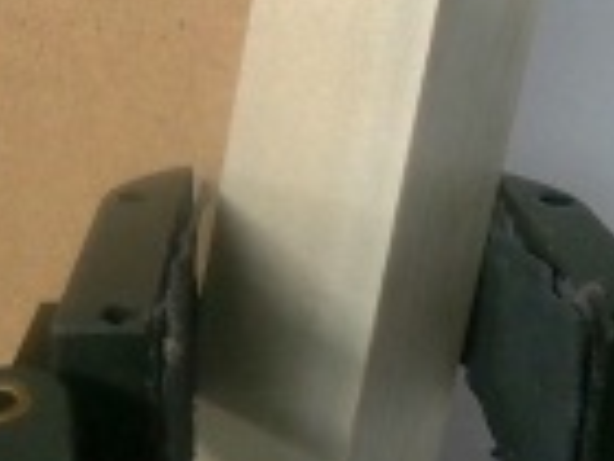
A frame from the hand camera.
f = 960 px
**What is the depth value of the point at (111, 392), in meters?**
I'd say 0.072 m.

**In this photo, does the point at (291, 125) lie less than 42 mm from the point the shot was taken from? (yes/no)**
no

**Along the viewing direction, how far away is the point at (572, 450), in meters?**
Close to 0.078 m.

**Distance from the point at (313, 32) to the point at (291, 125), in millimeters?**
My estimate is 9 mm.

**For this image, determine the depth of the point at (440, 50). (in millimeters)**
About 83 mm.

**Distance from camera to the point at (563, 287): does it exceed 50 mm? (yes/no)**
yes

